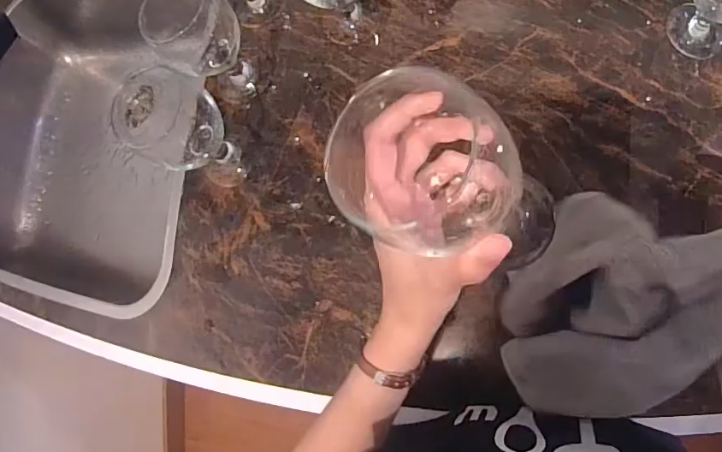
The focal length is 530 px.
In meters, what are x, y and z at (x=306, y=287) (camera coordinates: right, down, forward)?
(-0.052, 0.057, 0.490)

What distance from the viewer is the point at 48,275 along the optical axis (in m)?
0.680

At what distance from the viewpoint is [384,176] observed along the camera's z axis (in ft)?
0.892

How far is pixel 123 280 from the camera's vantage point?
65.0 cm

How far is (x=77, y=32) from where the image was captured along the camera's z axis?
76.4cm

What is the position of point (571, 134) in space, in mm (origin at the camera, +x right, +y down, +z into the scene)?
(191, -82, 451)

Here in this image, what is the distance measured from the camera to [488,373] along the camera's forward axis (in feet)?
1.432

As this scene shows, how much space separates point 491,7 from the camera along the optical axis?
485mm

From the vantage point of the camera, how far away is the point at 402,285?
28.2 centimetres

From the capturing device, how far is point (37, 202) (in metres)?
0.781

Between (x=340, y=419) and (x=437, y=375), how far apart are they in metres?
0.159

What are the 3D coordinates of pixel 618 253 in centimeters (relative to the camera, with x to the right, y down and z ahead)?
(12.4, 1.6, 23.7)

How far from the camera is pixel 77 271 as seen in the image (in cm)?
67.5
